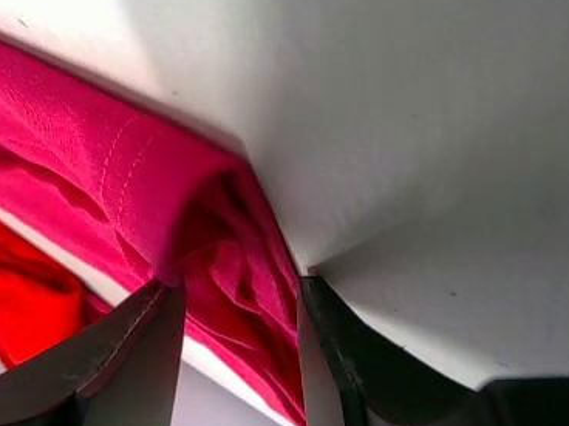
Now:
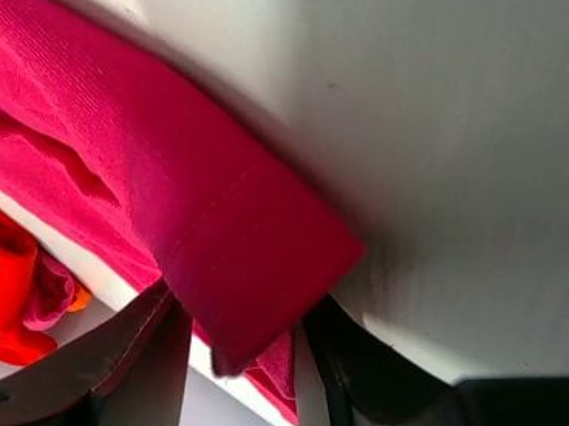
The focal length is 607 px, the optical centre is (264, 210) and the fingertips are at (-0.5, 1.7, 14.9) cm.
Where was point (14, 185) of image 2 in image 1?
[25, 213]
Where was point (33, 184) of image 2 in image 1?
[37, 209]
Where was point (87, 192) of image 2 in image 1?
[76, 206]
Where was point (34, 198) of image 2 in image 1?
[43, 222]
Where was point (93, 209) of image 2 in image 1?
[89, 226]
